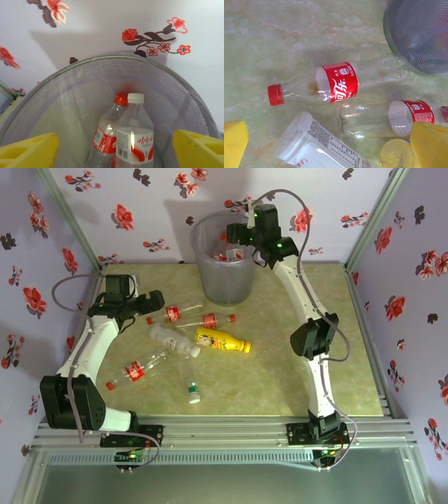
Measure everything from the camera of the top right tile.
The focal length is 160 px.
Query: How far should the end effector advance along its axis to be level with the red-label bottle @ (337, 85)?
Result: 127 mm
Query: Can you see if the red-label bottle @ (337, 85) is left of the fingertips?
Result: no
